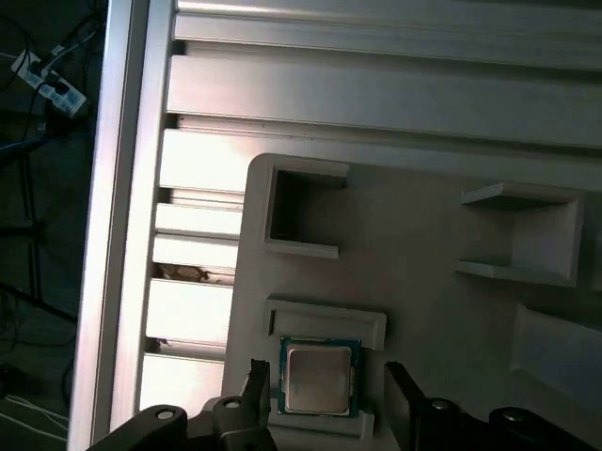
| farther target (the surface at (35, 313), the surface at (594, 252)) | the surface at (35, 313) |
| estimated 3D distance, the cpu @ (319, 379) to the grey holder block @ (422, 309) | 6.1 cm |
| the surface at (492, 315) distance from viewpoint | 18.4 cm |
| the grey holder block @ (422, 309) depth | 18.5 cm |
